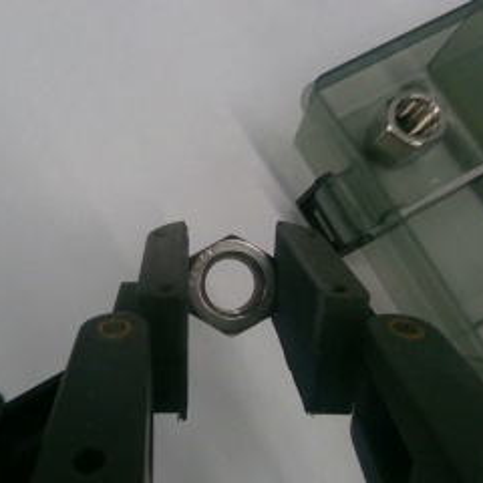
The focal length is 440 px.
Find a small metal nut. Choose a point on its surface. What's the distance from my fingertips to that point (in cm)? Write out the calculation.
Where the fingertips would meet: pixel (225, 266), depth ≈ 11.2 cm
Small metal nut: pixel (409, 125), depth ≈ 16.4 cm
Forward = object depth - fingertip depth = 16.4 - 11.2 = 5.2 cm
Right of the fingertips ≈ 7.4 cm
Down from the fingertips ≈ -5.0 cm
Total distance = √(forward² + right² + down²) = √(5.2² + 7.4² + (-5.0)²) = 10.3 cm
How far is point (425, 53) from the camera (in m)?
0.161
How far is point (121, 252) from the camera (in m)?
0.168
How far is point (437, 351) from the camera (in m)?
0.064
